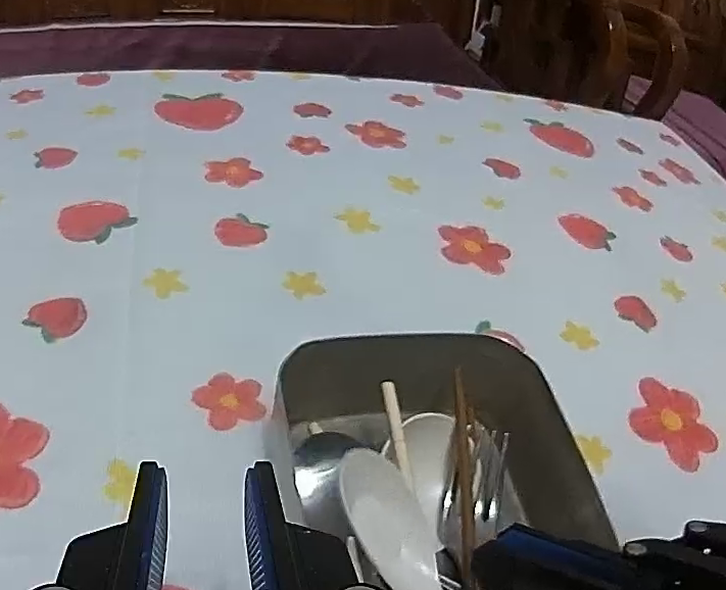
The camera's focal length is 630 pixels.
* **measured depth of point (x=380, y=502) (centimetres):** 20.9
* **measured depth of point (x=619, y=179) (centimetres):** 60.4
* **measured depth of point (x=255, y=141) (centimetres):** 50.9
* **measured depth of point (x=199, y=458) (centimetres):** 26.8
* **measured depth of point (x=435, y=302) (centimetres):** 38.9
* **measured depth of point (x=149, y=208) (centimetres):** 40.8
